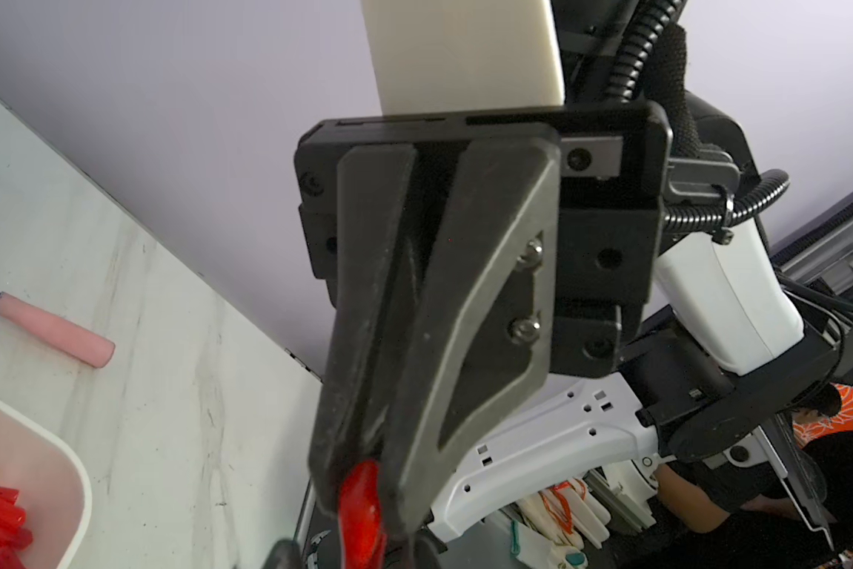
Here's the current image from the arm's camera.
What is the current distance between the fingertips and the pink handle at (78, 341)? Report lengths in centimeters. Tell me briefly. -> The distance from the fingertips to the pink handle at (78, 341) is 43.7 cm.
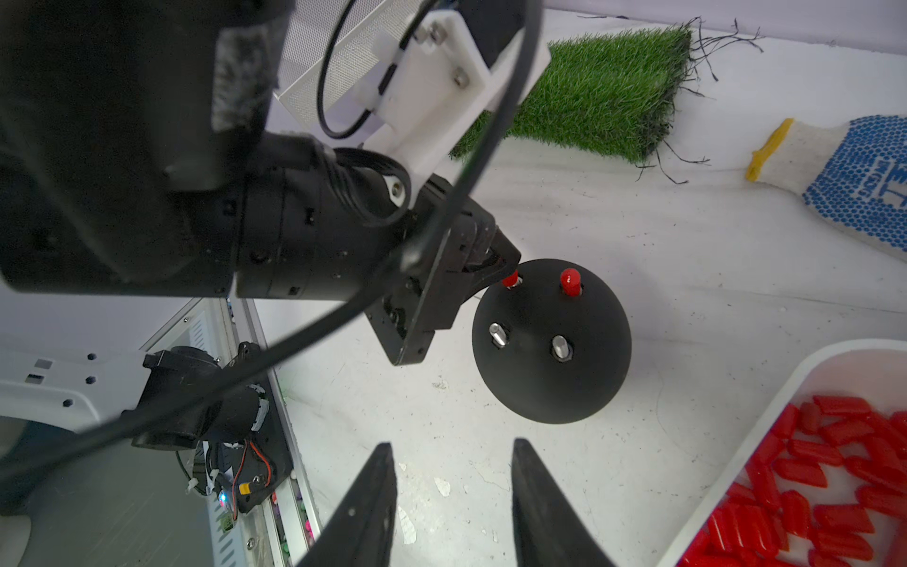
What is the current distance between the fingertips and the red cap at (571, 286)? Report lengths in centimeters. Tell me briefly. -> The distance from the fingertips to the red cap at (571, 286) is 13.8 cm.
